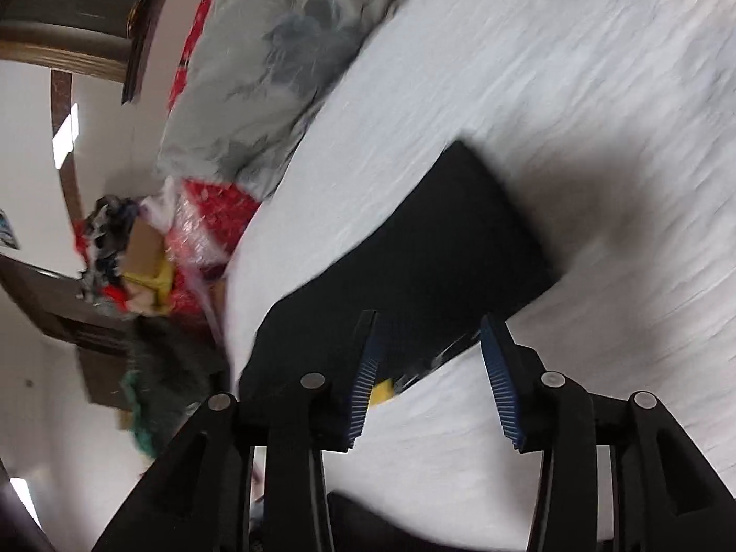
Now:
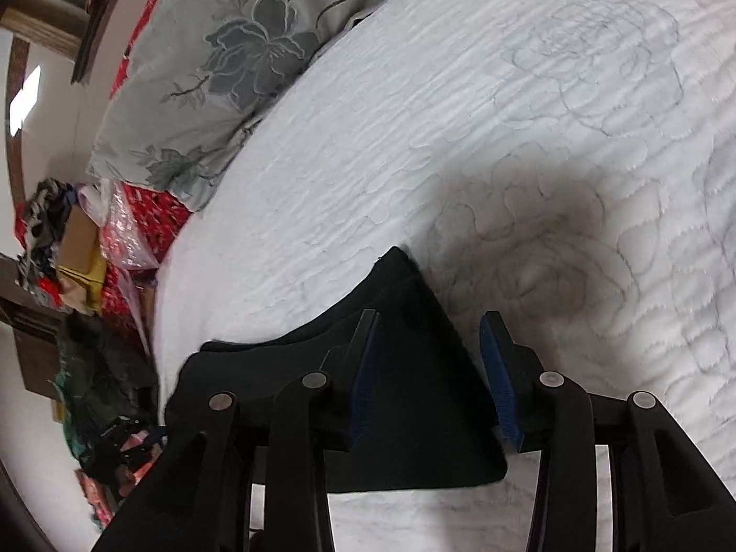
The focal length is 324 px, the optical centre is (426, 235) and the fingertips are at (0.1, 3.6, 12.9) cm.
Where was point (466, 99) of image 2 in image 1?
[493, 73]
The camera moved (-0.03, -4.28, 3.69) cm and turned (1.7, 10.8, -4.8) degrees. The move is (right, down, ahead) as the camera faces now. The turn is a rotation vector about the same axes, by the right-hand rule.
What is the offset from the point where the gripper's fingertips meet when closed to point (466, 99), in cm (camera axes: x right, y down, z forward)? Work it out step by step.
Match in image 1: (493, 73)
Lens distortion: too large to triangulate
Estimated depth ≈ 17.0 cm
Right of the camera ≈ 2.2 cm
Down from the camera ≈ -7.6 cm
From the fingertips = (right, down, depth) - fingertips = (2.2, -7.6, 17.0) - (0.1, 3.6, 12.9) = (2.1, -11.2, 4.1) cm
Would the fingertips close on that exact spot? no
